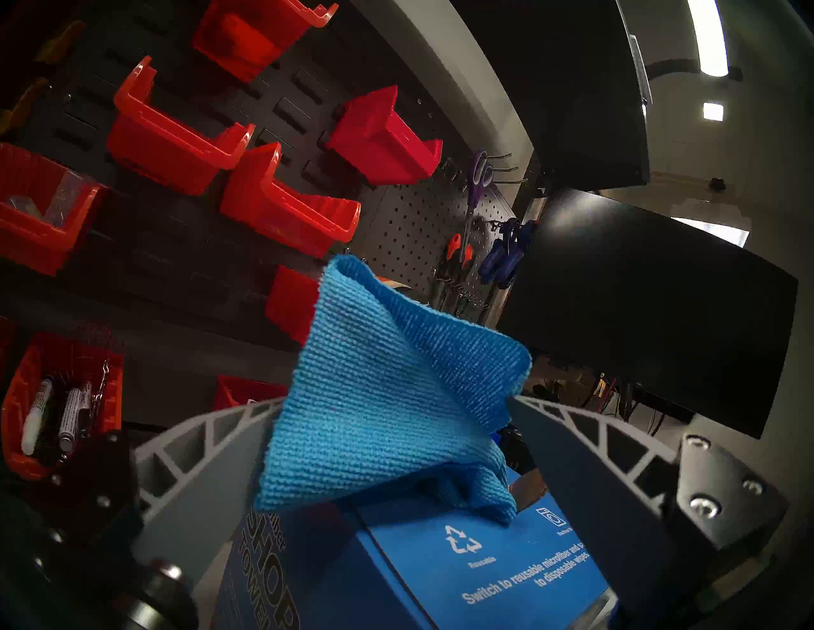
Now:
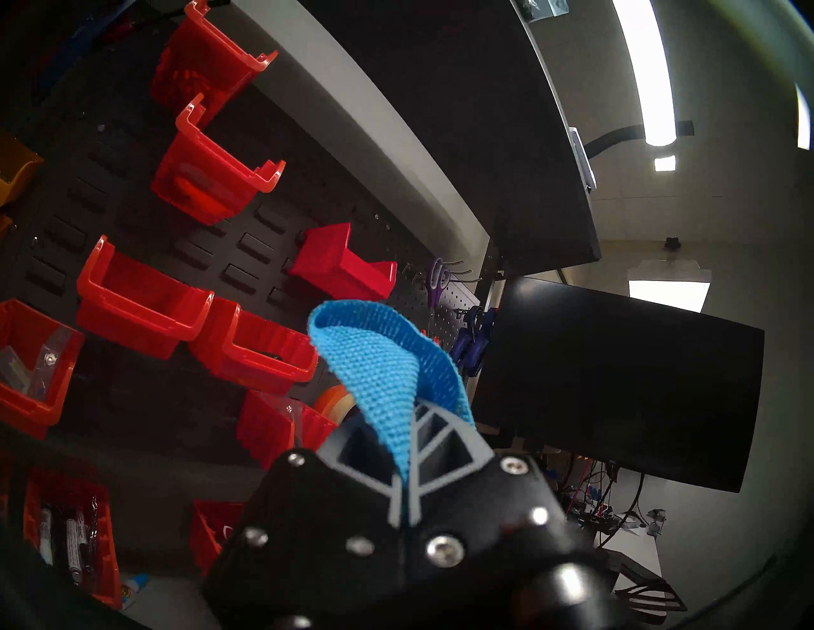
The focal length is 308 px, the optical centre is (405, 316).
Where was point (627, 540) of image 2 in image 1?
hidden
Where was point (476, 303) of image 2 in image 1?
[513, 216]
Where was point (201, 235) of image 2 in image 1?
[237, 95]
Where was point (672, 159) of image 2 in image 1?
[720, 108]
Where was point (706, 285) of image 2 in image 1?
[746, 233]
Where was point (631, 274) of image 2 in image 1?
[675, 210]
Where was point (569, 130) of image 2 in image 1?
[629, 36]
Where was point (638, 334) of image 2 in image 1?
[682, 259]
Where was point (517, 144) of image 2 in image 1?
[575, 41]
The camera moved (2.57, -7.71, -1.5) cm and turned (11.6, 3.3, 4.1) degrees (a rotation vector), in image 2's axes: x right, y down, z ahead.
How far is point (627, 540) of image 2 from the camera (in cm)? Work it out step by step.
Same point in image 1: hidden, so can't triangulate
Estimated depth ~ 127.6 cm
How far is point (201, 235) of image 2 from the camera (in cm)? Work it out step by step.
Same point in image 1: (237, 95)
Lens distortion: too large to triangulate
Estimated depth ~ 37.6 cm
